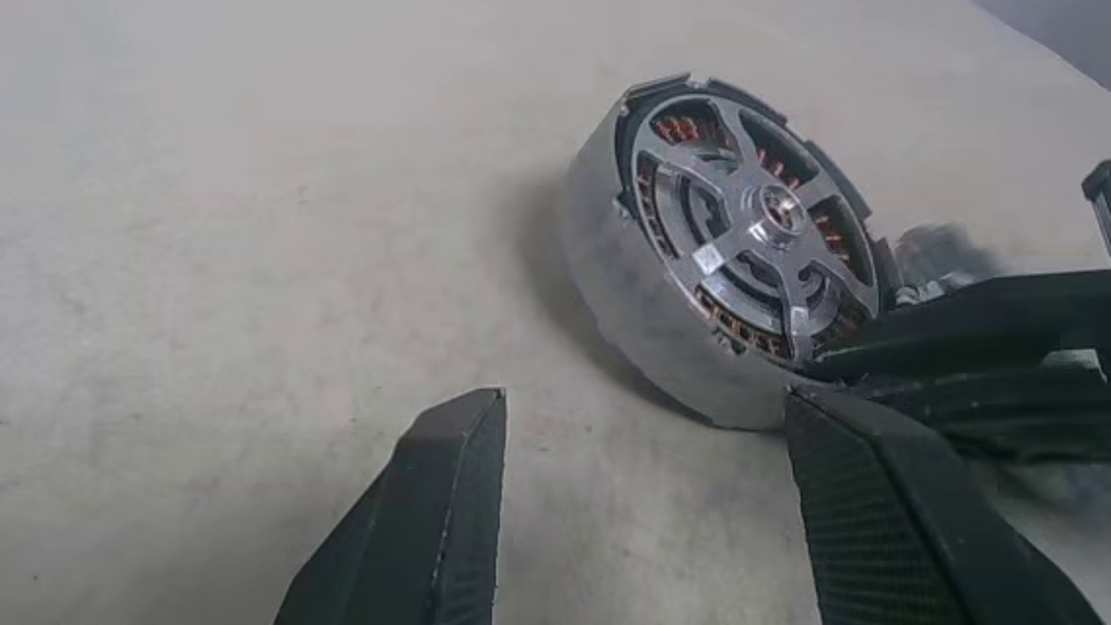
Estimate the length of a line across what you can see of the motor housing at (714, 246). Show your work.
Real size ≈ 7.0 cm
Edge pixels: (594, 134), (822, 347)
Size in the image = √((822 - 594)² + (347 - 134)²) = 312 px
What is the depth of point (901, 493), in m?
0.07
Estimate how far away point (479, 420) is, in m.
0.10
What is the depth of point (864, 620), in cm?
7.6
